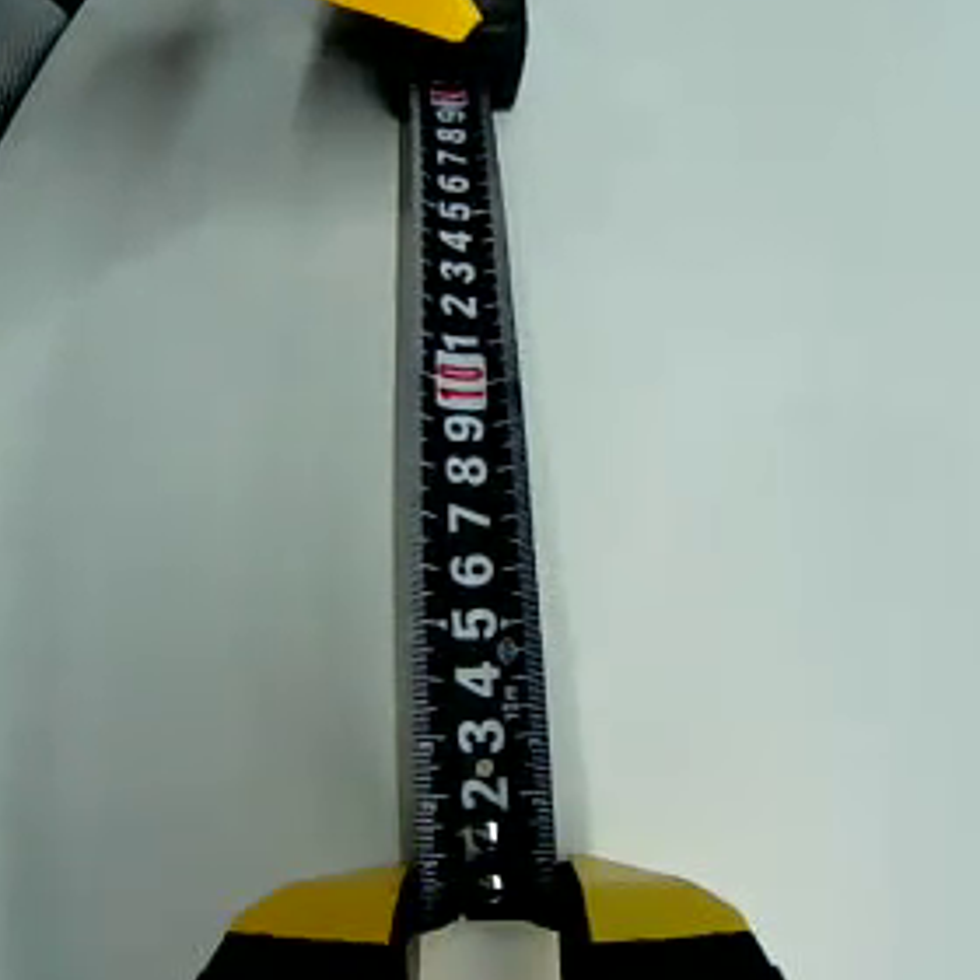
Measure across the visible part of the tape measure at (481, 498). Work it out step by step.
Actual span ≈ 2.2 cm
Edge pixels: (410, 503), (529, 496)
Apparent span = √((529 − 410)² + (503 − 496)²) = 119 px
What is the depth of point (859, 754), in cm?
12.9
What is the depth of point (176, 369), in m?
0.169
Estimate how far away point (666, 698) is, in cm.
13.6
